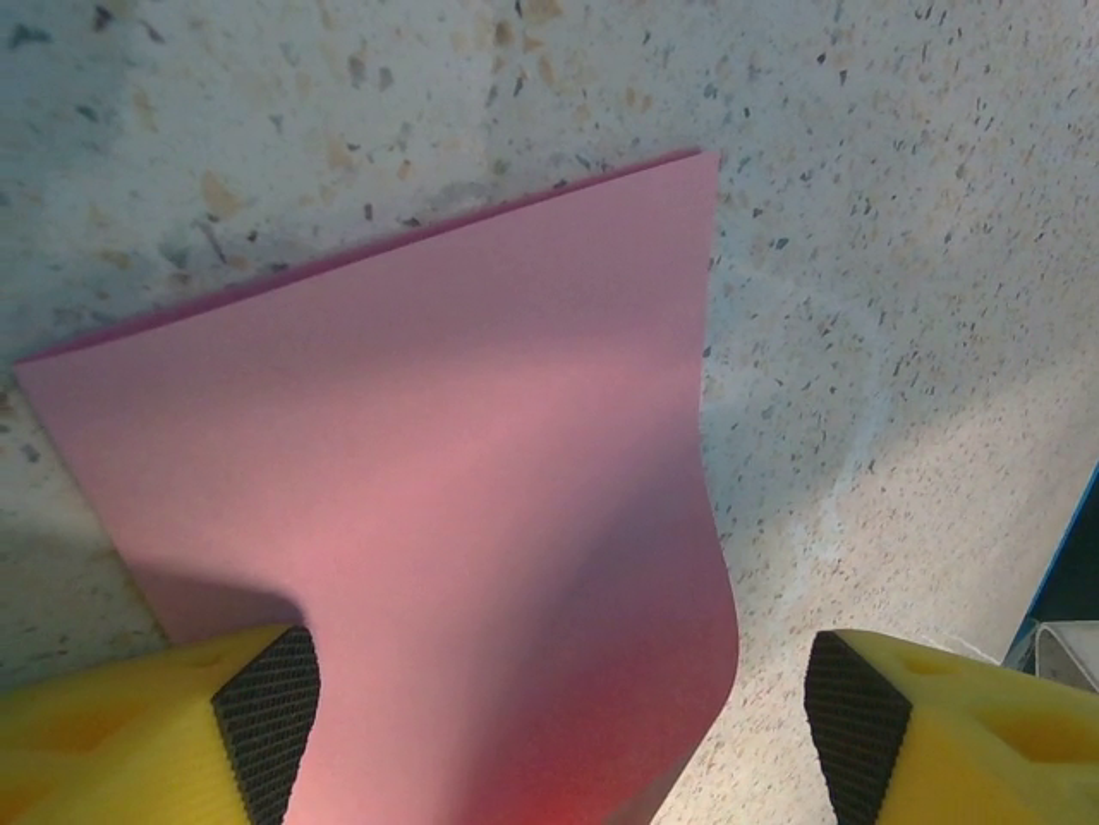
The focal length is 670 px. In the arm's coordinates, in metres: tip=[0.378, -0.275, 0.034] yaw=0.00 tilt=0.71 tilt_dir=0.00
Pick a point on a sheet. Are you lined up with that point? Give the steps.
Sheet: at (430, 480)
Going straight down, the gripper lands at: (467, 573)
Error right in the picture ≈ -0.005 m
Error up in the picture ≈ 0.021 m
Picture right, in the arm's axes = (cos(yaw), sin(yaw)) = (cos(0.00), sin(0.00)) = (1.000, 0.000)
Picture up, in the arm's axes = (-sin(yaw), cos(yaw)) = (0.000, 1.000)
Move = error right × picture right + error up × picture up = -0.005 × (1.000, 0.000) + 0.021 × (0.000, 1.000) = (-0.005, 0.021) m
Goal = tip + move = (0.378, -0.275) + (-0.005, 0.021) = (0.373, -0.254) m
Length of the move = √((-0.005)² + 0.021²) = 0.022 m
Lined up (within 0.02 m)? 0.022 ≥ 0.02, so no
